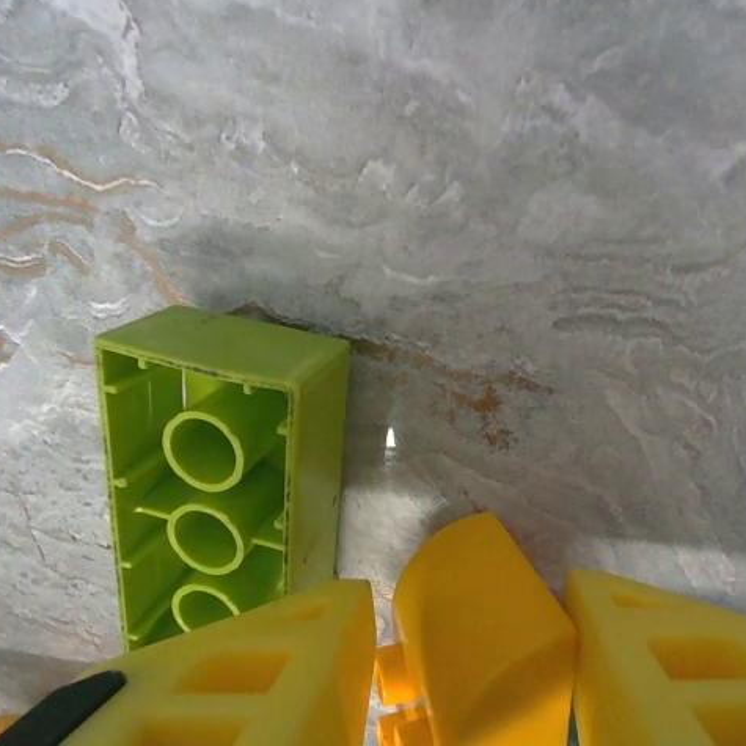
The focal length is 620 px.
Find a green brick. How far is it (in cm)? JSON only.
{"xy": [226, 407], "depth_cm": 9.0}
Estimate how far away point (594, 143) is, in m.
0.085
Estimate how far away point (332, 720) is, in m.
0.068
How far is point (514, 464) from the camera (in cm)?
10.5
